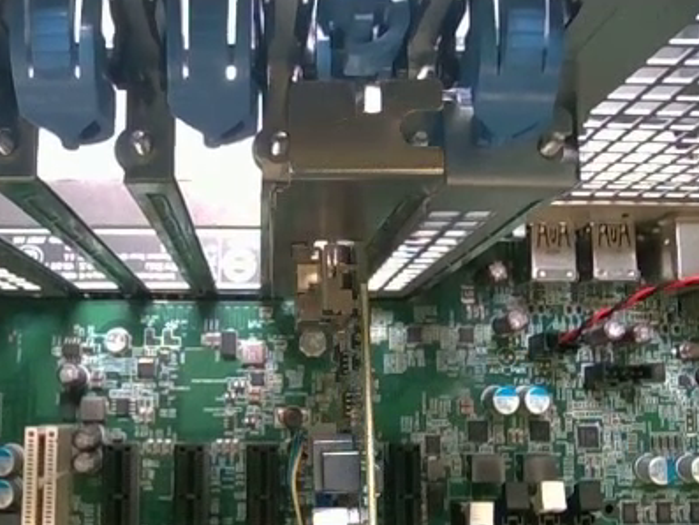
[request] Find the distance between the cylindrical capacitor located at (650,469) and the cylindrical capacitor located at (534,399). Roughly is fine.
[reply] 39 millimeters
